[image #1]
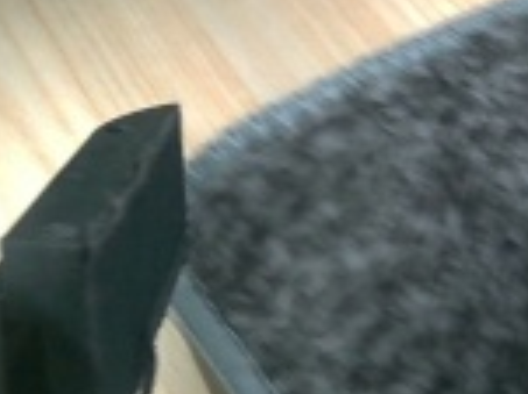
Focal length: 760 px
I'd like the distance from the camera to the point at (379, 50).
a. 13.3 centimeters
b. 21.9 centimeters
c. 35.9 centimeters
a
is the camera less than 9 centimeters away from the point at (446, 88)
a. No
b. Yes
a
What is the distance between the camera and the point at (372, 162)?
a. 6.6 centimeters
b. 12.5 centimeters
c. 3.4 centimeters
b
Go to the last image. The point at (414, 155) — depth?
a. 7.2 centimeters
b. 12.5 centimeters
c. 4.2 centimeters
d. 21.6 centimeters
b
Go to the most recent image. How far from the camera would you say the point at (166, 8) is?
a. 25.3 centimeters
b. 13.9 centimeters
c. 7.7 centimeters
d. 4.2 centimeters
b
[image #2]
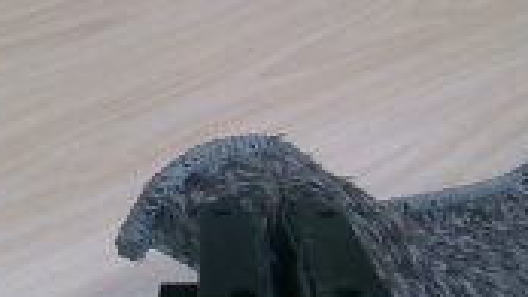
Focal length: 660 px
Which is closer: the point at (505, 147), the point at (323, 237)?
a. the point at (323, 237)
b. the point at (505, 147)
a
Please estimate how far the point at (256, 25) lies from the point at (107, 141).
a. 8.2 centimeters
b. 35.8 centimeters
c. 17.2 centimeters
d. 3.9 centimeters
a
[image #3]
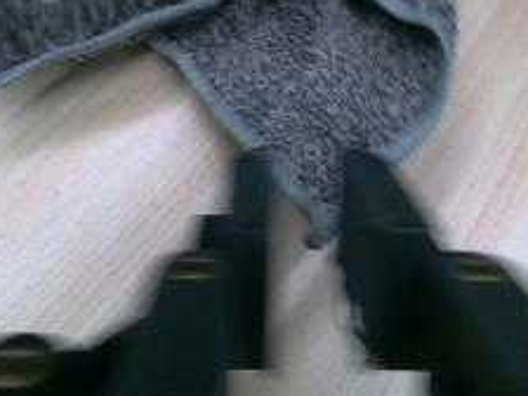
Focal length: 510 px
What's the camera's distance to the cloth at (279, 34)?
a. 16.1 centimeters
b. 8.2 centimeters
a
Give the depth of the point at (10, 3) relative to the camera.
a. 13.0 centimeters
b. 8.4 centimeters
a
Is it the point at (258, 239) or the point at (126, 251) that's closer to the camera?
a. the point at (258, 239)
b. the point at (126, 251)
a
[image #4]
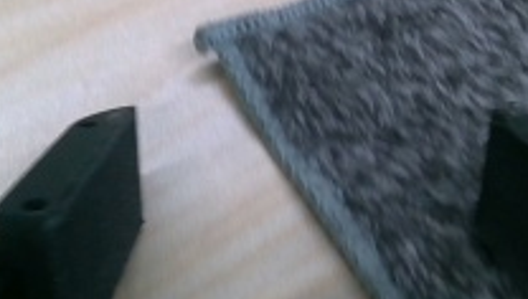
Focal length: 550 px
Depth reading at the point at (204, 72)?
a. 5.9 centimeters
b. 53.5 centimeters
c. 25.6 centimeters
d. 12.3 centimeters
d
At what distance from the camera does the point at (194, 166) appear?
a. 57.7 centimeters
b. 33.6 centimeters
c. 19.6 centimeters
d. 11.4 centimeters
d
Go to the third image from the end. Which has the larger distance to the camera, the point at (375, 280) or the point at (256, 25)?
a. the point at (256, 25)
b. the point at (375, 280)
a
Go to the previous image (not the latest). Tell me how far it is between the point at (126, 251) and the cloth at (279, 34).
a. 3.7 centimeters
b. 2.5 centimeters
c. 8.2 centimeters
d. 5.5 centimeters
c
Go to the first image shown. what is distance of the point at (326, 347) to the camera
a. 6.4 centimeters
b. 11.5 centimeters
b
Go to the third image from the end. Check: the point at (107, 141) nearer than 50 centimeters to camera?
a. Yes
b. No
a
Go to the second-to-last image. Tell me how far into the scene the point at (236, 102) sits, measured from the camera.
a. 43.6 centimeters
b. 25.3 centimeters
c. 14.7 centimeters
c
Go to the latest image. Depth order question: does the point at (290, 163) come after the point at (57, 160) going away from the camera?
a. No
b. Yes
b
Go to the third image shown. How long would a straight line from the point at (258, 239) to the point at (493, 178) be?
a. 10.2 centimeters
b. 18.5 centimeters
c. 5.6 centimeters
a
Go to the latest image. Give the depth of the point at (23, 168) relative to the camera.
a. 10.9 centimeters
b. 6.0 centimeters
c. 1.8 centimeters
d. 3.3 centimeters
a
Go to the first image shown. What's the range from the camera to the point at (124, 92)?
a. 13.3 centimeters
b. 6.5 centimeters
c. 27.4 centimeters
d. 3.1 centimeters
a
